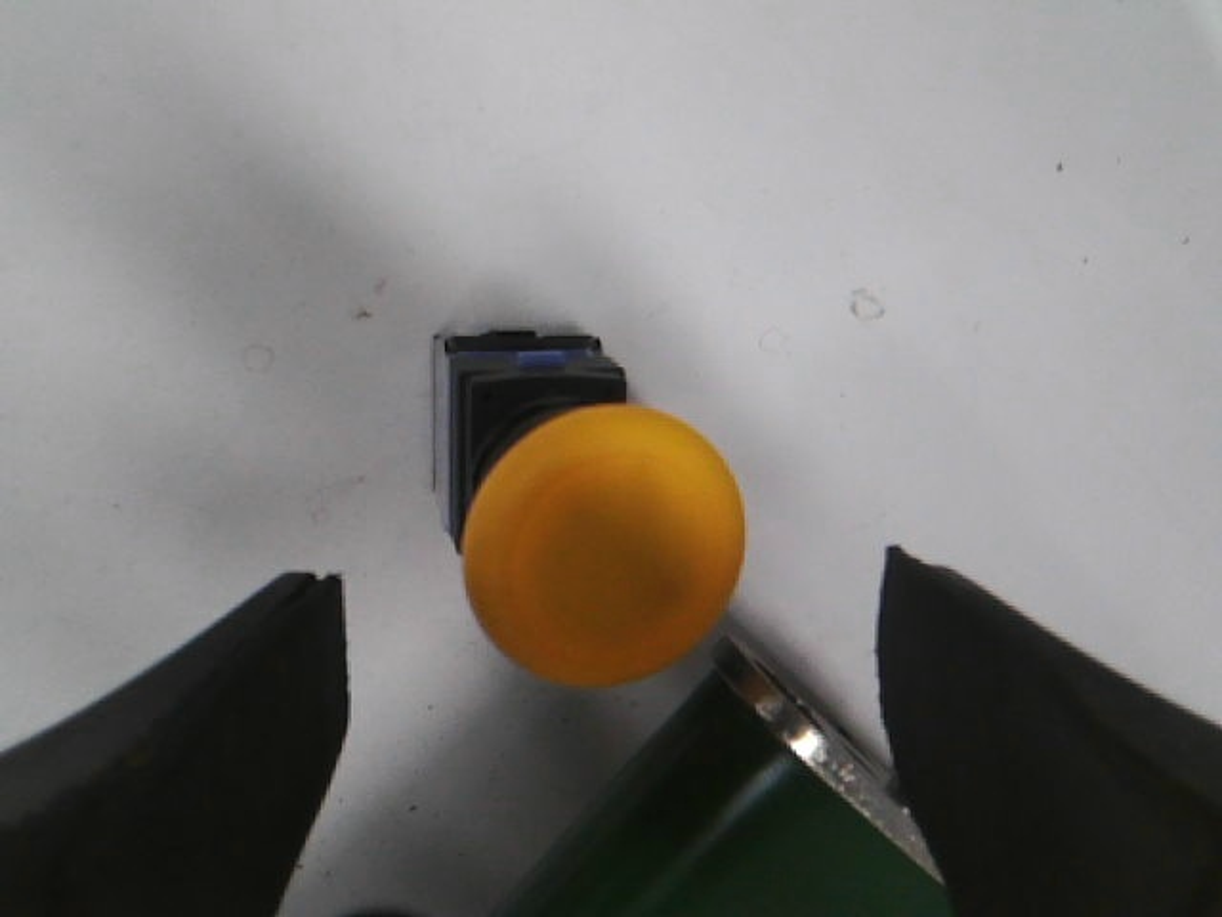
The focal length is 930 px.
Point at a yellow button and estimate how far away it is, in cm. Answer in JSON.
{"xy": [604, 535], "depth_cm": 12.1}
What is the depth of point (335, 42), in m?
0.17
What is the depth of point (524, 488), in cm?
11.8
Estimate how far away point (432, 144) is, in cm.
17.5
